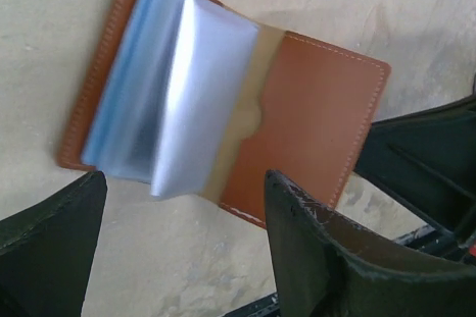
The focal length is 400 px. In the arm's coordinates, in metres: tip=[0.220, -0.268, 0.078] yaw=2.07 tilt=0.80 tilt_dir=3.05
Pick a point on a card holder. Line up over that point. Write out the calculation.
Card holder: pixel (307, 94)
Spot straight below the gripper: (130, 143)
Offset right in the picture ≈ 0.089 m
Offset up in the picture ≈ 0.021 m
Picture right, in the arm's axes = (cos(yaw), sin(yaw)) = (cos(2.07), sin(2.07)) = (-0.479, 0.878)
Picture up, in the arm's axes = (-sin(yaw), cos(yaw)) = (-0.878, -0.479)
Move = offset right × picture right + offset up × picture up = 0.089 × (-0.479, 0.878) + 0.021 × (-0.878, -0.479) = (-0.061, 0.068) m
Target = tip + move = (0.220, -0.268) + (-0.061, 0.068) = (0.159, -0.200) m
Length of the move = √((-0.061)² + 0.068²) = 0.091 m
Lined up to begin with (within 0.02 m)? 0.091 ≥ 0.02, so no
